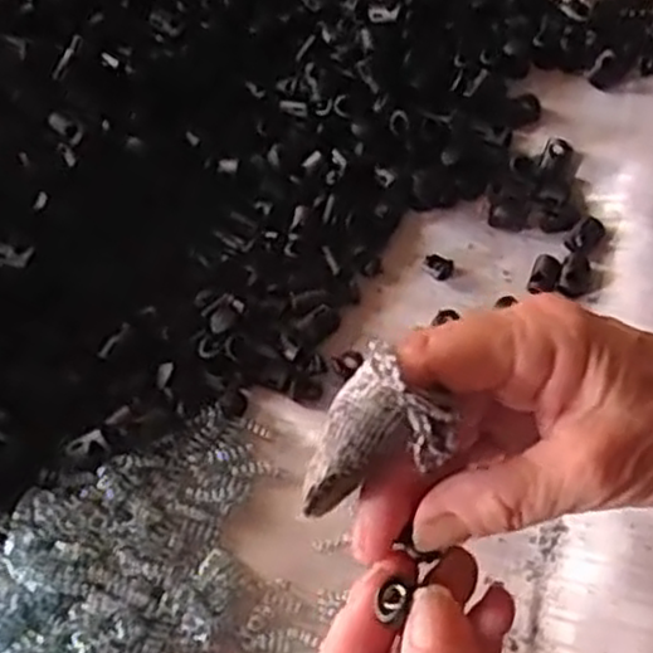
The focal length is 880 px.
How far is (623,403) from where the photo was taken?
24.1 cm

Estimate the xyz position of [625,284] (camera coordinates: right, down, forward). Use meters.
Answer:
(0.145, -0.020, 0.403)

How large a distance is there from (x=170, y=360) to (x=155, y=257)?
5.4cm

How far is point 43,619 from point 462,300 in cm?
22.1

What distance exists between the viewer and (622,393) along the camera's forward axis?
24.1 cm

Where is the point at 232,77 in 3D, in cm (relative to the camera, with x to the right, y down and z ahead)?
(-4.6, -13.3, 48.1)

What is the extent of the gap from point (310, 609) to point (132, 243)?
0.191 m

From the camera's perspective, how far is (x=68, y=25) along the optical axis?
18.53 inches

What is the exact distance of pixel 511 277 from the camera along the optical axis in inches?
16.57

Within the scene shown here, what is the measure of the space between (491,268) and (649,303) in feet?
0.261

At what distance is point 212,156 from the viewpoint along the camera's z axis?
18.21 inches

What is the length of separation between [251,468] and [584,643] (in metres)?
0.160

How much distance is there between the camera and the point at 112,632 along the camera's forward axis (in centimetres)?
36.6

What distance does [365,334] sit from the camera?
16.71 inches

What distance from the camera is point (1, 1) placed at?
47.0 centimetres

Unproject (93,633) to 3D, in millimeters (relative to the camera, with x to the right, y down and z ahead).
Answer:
(-86, 118, 365)

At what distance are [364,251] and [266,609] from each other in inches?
6.78

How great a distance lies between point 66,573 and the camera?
37.6cm

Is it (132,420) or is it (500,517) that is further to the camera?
(132,420)
